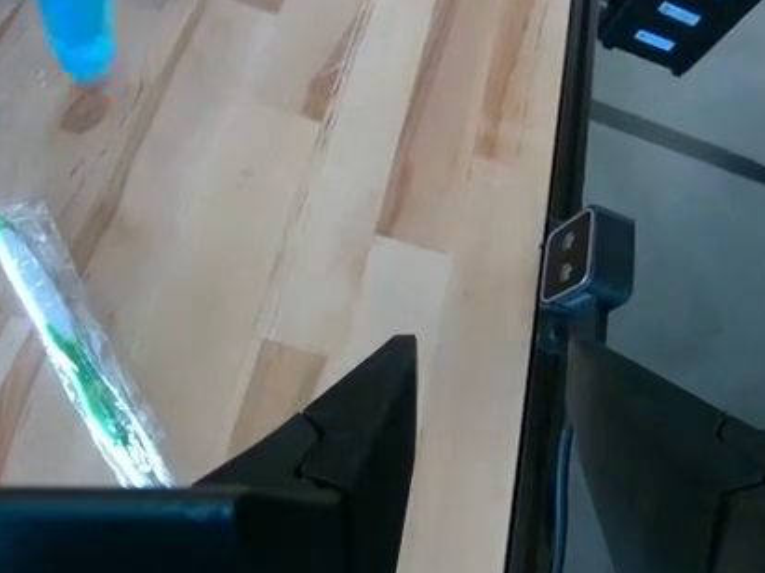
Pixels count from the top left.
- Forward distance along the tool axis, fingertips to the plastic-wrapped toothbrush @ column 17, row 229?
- Approx. 156 mm.
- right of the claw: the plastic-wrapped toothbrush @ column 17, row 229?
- nope
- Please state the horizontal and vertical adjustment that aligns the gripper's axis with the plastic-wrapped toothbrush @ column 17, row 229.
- 194 mm left, 20 mm down.
